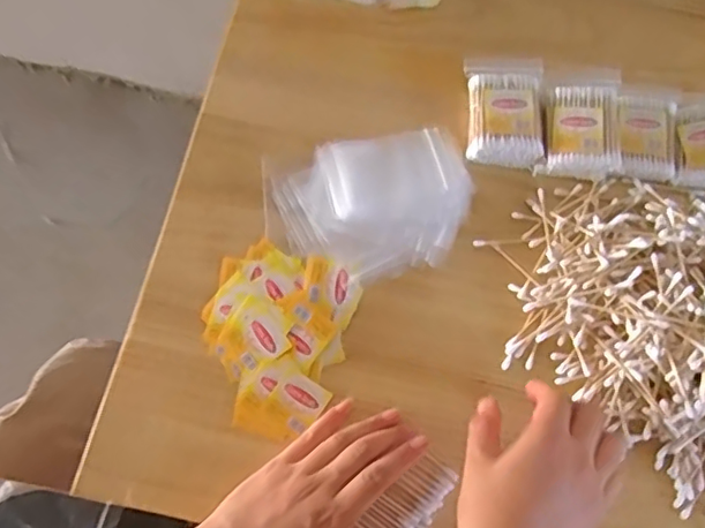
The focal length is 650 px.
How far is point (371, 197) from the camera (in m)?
0.523
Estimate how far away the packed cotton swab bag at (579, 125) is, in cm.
54.9
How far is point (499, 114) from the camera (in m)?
0.534
